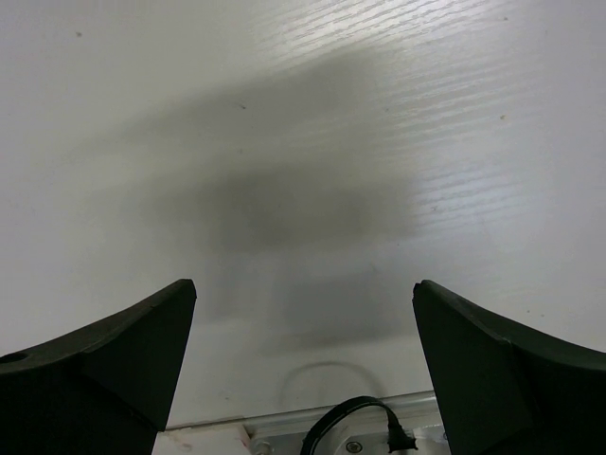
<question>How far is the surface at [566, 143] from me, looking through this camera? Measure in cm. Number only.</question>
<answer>16.1</answer>
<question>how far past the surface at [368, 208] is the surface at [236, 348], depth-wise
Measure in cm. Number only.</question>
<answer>4.2</answer>
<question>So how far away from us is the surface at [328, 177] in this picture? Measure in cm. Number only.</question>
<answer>17.8</answer>
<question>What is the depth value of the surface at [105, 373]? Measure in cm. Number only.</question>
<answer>8.2</answer>
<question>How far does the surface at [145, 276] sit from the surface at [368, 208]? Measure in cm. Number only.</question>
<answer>13.0</answer>
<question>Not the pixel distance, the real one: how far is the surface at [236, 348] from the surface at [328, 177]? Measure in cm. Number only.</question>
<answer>11.9</answer>
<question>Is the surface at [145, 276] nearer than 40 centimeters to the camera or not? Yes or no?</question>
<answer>yes</answer>
